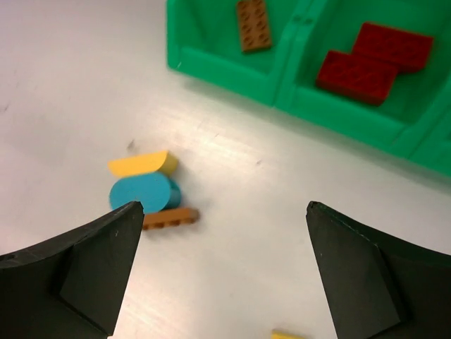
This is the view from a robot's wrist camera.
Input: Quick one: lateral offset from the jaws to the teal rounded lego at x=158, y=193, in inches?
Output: 2.4 inches to the left to line up with the teal rounded lego at x=158, y=193.
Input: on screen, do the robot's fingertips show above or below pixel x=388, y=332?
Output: In the photo, the robot's fingertips are above pixel x=388, y=332.
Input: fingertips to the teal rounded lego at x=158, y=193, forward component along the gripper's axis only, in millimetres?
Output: That'd be 69 millimetres.
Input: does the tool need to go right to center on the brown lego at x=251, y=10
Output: Yes.
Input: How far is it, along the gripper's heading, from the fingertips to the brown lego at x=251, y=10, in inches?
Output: 9.7 inches along the approach axis.
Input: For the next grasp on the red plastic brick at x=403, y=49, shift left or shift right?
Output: Looks like right.
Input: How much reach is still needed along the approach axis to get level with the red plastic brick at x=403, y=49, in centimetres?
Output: The red plastic brick at x=403, y=49: 16.6 centimetres.
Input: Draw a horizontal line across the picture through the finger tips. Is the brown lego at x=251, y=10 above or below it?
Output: In the picture, the brown lego at x=251, y=10 is above the finger tips.
